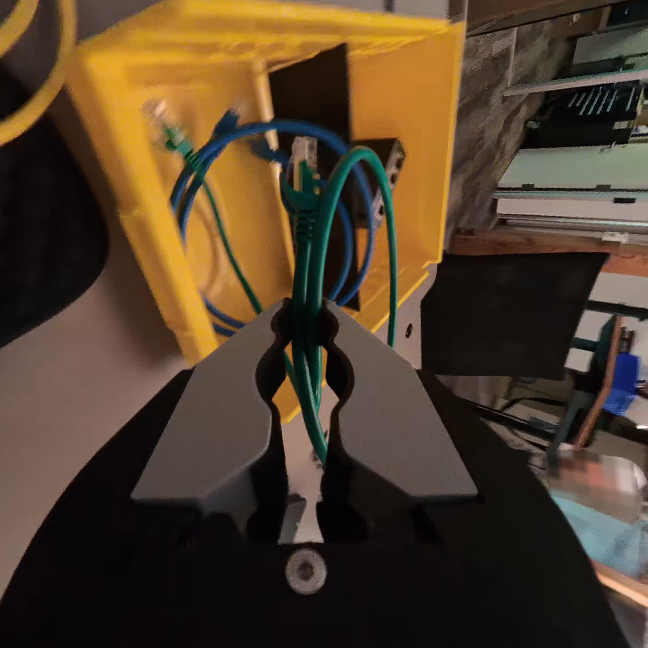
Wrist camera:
[request] How far into the scene is point (283, 330), counting from the camera, in cm? Number only.
[reply] 12.7
[request] how far past point (58, 545) is point (484, 186), depth-wise
In cm, please. Number only.
[reply] 346.0
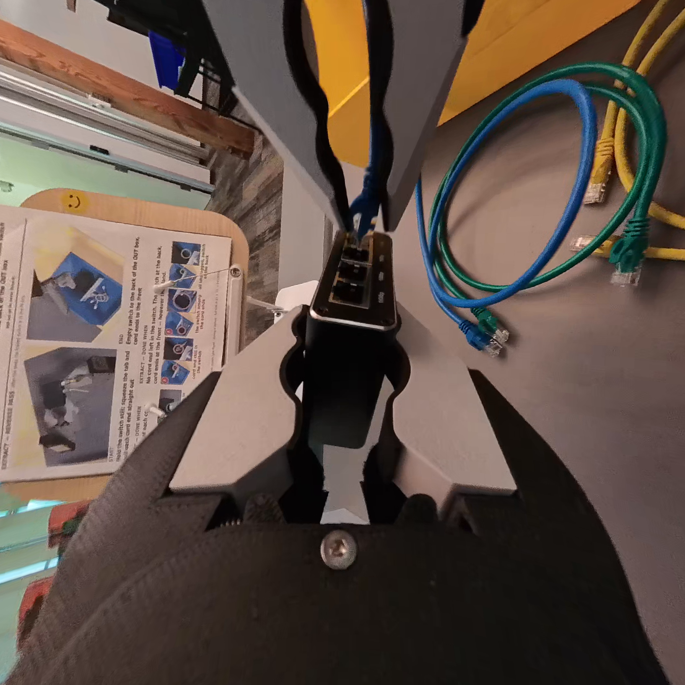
[request] How far into the scene is point (30, 117), counting from the camera, in cm? Number only.
[reply] 288.7
[request] how far past point (615, 53) is point (63, 212), depth-wise
In cm, please. Number only.
[reply] 13.9
